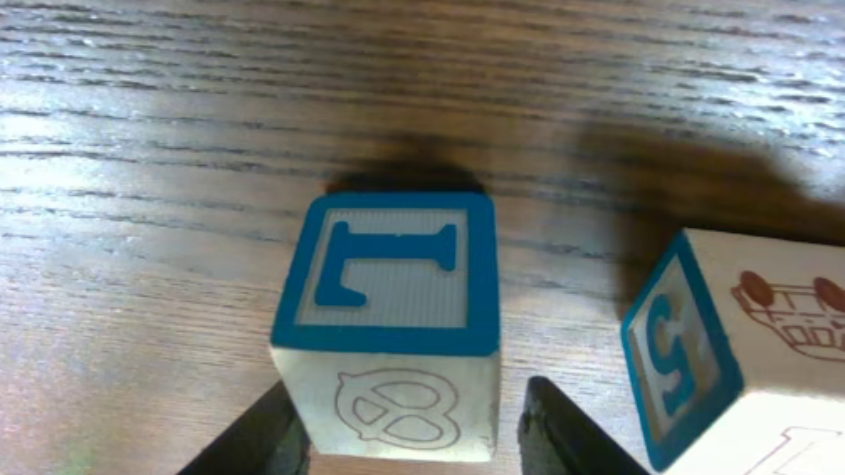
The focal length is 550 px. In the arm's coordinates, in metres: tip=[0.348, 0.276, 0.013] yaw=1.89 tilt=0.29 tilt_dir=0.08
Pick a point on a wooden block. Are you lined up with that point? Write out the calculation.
Wooden block: at (387, 329)
Going straight down, the gripper lands at: (412, 402)
Offset right in the picture ~ -0.003 m
Offset up in the picture ~ 0.028 m
Picture right, in the arm's axes = (cos(yaw), sin(yaw)) = (cos(1.89), sin(1.89)) = (-0.314, 0.949)
Picture up, in the arm's axes = (-sin(yaw), cos(yaw)) = (-0.949, -0.314)
Move = offset right * picture right + offset up * picture up = -0.003 * (-0.314, 0.949) + 0.028 * (-0.949, -0.314) = (-0.026, -0.012) m
Goal = tip + move = (0.348, 0.276) + (-0.026, -0.012) = (0.322, 0.264) m
Distance to move = sqrt((-0.026)**2 + (-0.012)**2) = 0.029 m
Lined up (within 0.02 m)? 0.029 >= 0.02, so no
